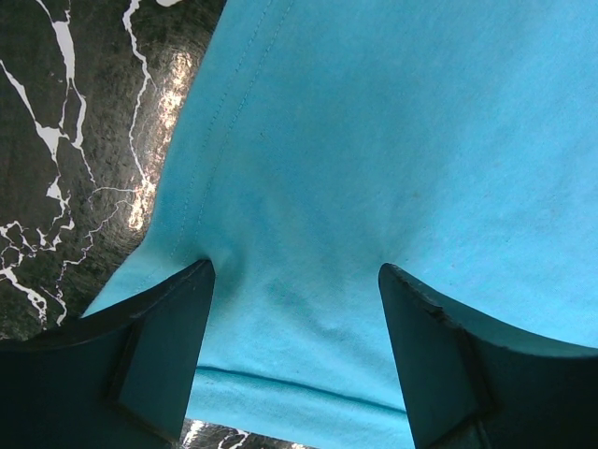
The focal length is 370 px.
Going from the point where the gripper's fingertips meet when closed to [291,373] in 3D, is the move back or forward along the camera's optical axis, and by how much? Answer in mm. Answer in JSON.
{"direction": "forward", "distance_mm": 29}

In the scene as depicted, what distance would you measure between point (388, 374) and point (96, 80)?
0.577ft

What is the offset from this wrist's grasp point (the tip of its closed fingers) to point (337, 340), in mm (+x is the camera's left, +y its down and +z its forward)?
(-19, 33, 20)

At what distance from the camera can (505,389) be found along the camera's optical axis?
0.205 ft

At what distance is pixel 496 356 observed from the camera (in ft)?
0.216

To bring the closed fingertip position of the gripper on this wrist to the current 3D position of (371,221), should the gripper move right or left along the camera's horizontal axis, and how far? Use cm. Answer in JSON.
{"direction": "right", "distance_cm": 3.1}

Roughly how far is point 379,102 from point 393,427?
6.62 inches

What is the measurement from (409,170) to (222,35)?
0.082 m

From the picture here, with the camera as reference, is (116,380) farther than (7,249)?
No

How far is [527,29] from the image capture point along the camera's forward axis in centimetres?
12.4

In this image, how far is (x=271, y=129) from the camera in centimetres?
13.1

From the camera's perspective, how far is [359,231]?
15.0 centimetres

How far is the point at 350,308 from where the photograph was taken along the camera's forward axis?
164 mm

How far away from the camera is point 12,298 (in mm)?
152

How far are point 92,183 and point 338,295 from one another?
0.108m

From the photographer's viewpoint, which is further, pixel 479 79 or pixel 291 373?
pixel 291 373

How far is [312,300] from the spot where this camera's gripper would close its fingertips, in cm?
1.8

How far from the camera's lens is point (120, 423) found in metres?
0.077

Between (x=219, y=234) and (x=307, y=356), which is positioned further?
(x=307, y=356)

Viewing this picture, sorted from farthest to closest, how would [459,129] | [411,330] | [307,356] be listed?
[307,356]
[459,129]
[411,330]

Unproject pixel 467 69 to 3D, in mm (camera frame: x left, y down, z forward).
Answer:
(-59, -56, 128)

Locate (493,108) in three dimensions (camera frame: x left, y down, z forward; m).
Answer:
(-0.072, -0.044, 0.133)

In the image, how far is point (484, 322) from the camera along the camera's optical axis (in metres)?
0.090

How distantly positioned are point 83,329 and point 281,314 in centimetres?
9.2

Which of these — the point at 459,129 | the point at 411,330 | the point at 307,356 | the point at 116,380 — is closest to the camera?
the point at 116,380

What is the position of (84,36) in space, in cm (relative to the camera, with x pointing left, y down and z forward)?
(7.0, -6.2, 11.6)

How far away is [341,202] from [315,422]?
0.392ft
